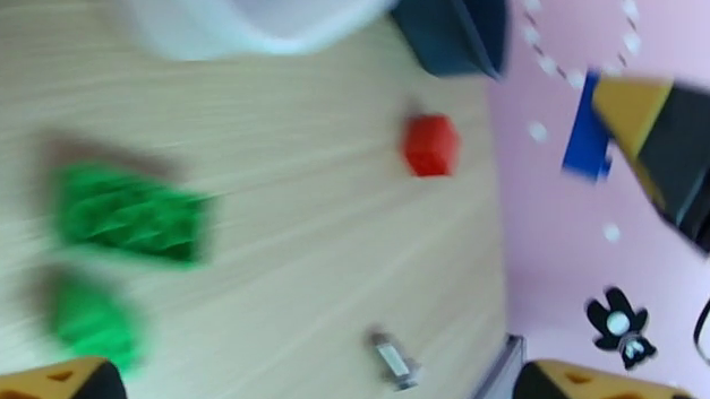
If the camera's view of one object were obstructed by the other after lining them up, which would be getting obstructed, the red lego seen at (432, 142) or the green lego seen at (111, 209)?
the red lego
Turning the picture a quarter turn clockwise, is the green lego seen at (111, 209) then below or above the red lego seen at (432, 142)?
above
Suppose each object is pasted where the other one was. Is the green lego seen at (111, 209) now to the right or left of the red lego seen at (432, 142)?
right
